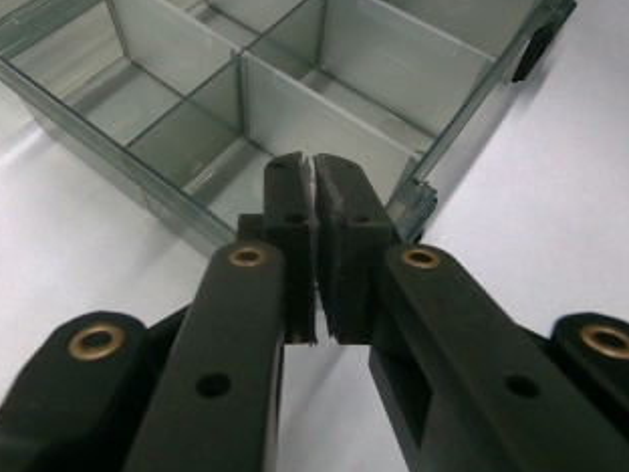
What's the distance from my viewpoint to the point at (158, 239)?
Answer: ~14.6 centimetres
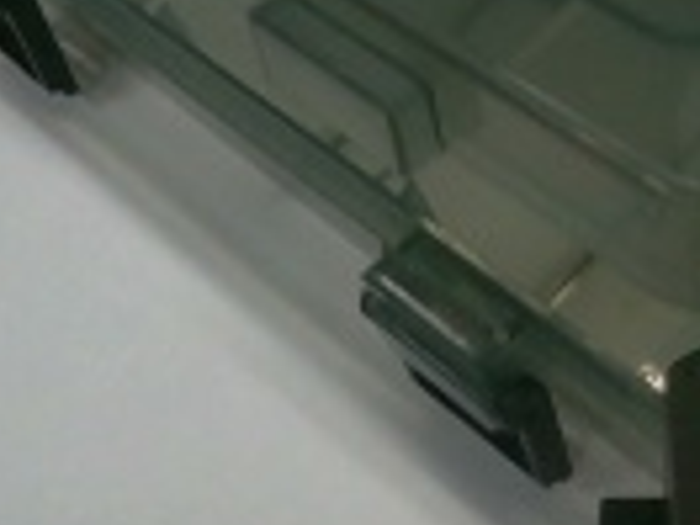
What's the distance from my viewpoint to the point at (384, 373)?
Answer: ~17.3 centimetres
